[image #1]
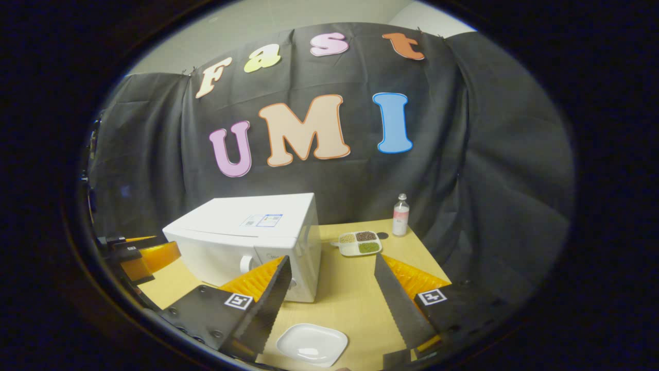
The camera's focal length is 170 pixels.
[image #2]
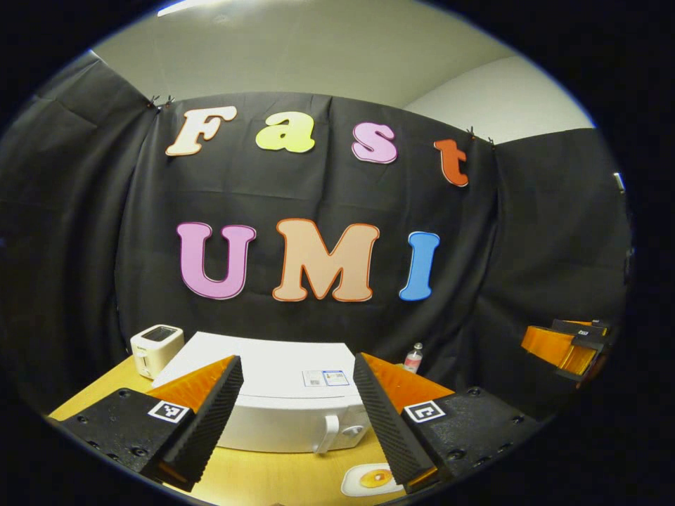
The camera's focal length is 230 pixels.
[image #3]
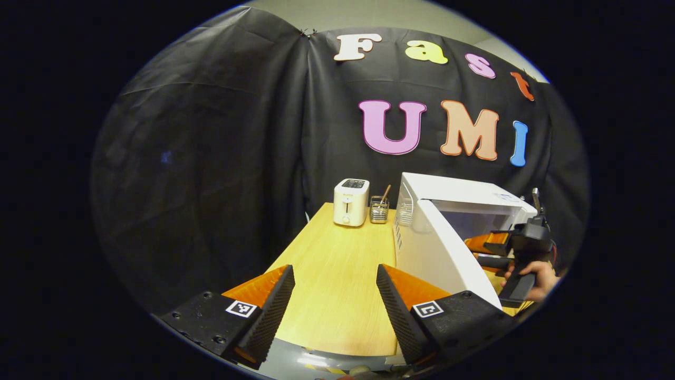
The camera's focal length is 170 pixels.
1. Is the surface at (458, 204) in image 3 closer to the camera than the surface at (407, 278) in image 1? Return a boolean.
false
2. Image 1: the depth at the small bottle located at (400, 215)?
57.4 centimeters
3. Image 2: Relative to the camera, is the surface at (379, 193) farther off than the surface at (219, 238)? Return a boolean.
true
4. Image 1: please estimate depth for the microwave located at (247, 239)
28.0 centimeters
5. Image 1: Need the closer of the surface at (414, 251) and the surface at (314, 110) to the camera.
the surface at (414, 251)
